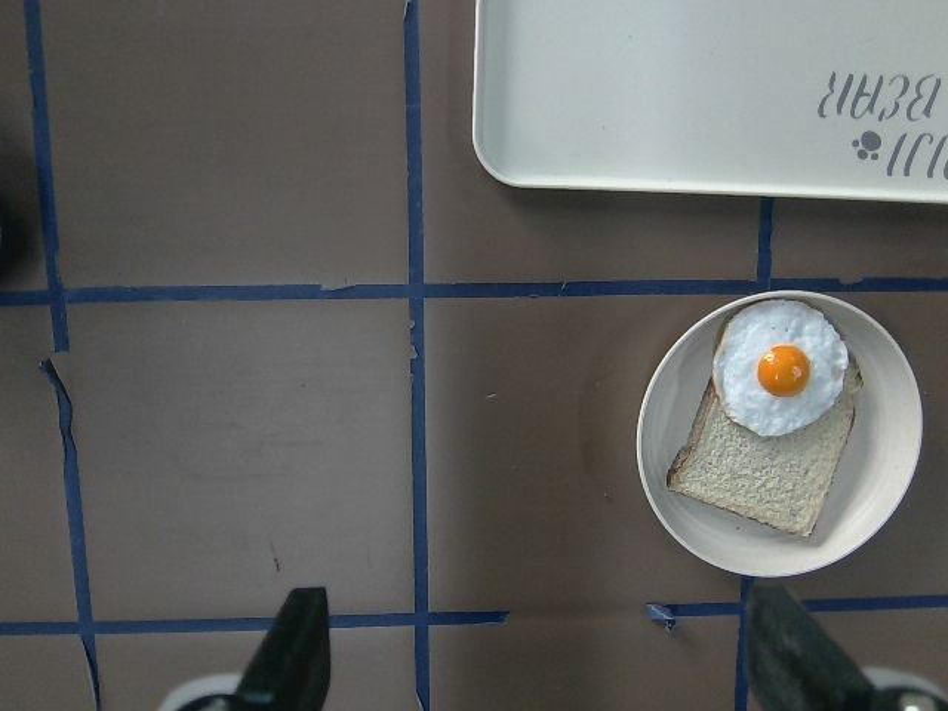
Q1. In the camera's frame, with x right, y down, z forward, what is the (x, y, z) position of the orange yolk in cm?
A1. (19.7, 0.7, 44.7)

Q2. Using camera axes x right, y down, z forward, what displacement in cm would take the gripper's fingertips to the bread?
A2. (19.1, 2.7, 31.5)

